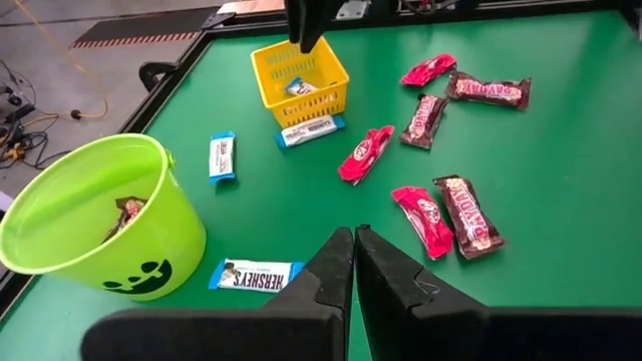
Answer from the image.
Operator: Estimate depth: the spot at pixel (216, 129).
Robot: 48.9 centimetres.
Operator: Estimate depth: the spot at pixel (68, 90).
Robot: 262.5 centimetres.
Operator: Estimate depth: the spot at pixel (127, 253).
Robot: 26.0 centimetres.
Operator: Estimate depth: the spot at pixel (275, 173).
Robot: 41.1 centimetres.
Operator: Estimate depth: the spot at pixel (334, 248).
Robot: 8.7 centimetres.
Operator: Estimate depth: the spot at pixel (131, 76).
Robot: 256.9 centimetres.
